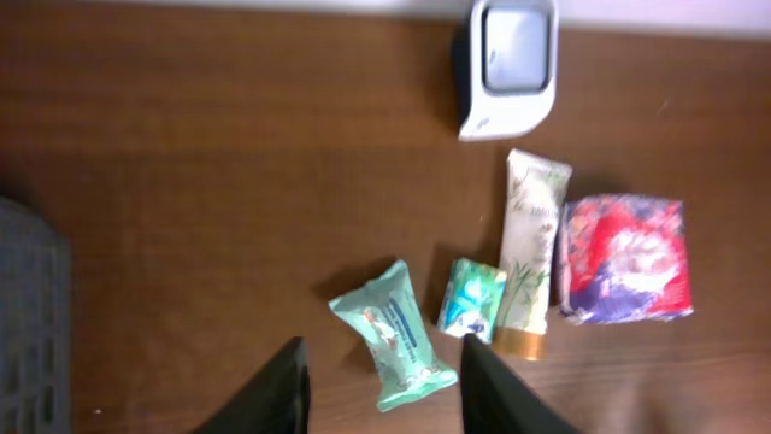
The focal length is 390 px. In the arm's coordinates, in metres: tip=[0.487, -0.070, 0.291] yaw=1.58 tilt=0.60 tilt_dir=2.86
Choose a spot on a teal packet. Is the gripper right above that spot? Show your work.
Teal packet: pixel (376, 308)
Spot straight below the gripper: (328, 285)
Offset right in the picture ≈ 0.043 m
Offset up in the picture ≈ -0.018 m
Picture right, in the arm's axes = (cos(yaw), sin(yaw)) = (cos(1.58), sin(1.58)) = (-0.009, 1.000)
Picture up, in the arm's axes = (-sin(yaw), cos(yaw)) = (-1.000, -0.009)
Move = offset right × picture right + offset up × picture up = 0.043 × (-0.009, 1.000) + (-0.018) × (-1.000, -0.009) = (0.018, 0.043) m
Goal = tip + move = (0.487, -0.070) + (0.018, 0.043) = (0.505, -0.027) m
Length of the move = √(0.018² + 0.043²) = 0.047 m
Lined up (within 0.02 m)? 0.047 ≥ 0.02, so no
